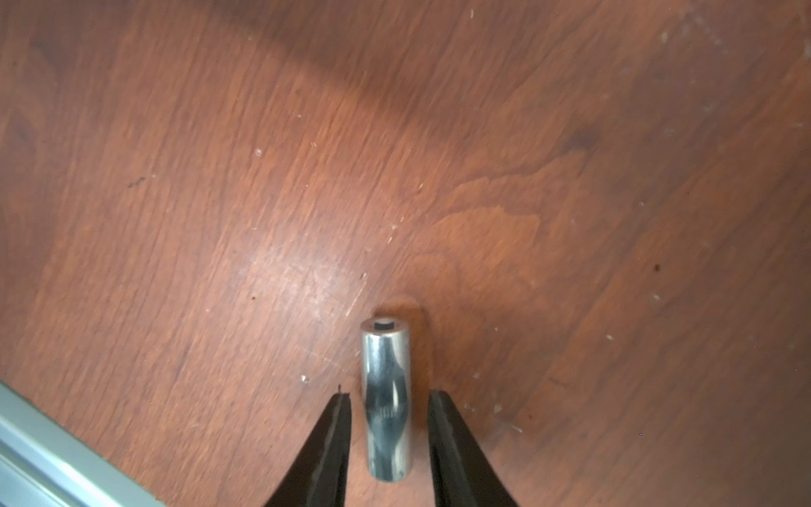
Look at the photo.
**Question:** Is the separation between the long chrome socket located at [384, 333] and the tool tip below 0.06 m?
a) No
b) Yes
**Answer:** b

